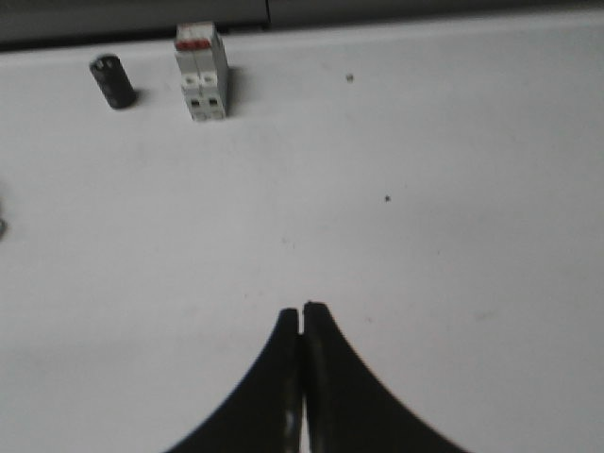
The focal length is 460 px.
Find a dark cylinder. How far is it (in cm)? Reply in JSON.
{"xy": [109, 75], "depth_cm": 46.1}
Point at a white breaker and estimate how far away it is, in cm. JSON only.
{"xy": [200, 49], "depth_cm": 43.1}
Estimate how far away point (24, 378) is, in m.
0.334
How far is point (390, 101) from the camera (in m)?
0.476
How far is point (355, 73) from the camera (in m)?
0.505
